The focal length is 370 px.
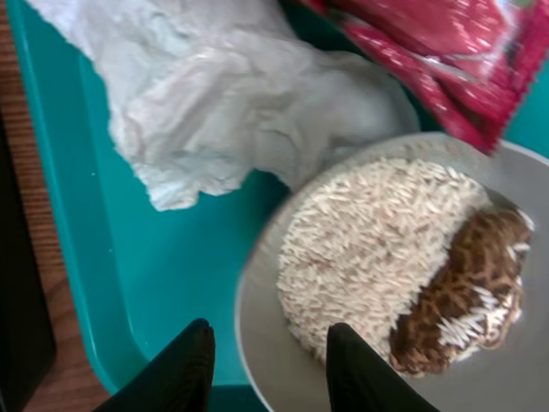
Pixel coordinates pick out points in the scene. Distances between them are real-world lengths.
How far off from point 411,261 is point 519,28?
0.263 ft

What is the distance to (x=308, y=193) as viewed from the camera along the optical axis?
0.458ft

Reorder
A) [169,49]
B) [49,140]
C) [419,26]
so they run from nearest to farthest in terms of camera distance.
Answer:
[419,26], [169,49], [49,140]

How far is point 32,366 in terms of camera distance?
16.9cm

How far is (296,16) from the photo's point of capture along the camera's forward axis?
14.2 cm

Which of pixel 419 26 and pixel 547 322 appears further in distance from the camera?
pixel 547 322

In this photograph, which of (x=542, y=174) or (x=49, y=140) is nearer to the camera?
(x=542, y=174)

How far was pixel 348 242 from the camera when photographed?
0.142 meters

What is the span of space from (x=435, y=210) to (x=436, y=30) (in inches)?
2.53

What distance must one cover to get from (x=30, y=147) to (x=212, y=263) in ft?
0.317

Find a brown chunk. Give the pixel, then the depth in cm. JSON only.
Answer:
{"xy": [464, 291], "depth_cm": 12.8}

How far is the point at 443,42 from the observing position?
3.80 inches

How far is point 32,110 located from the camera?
0.144 metres

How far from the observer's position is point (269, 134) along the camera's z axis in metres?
0.138

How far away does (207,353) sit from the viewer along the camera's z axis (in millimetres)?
90

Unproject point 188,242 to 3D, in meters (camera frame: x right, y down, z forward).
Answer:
(-0.039, 0.016, 0.167)

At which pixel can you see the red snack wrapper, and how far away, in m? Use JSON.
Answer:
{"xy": [443, 46], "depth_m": 0.097}

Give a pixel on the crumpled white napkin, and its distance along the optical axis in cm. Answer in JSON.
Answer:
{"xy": [225, 103], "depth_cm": 13.0}

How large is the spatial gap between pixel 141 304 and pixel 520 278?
6.38 inches

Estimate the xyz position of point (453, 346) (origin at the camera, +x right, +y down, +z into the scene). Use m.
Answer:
(0.063, 0.049, 0.130)
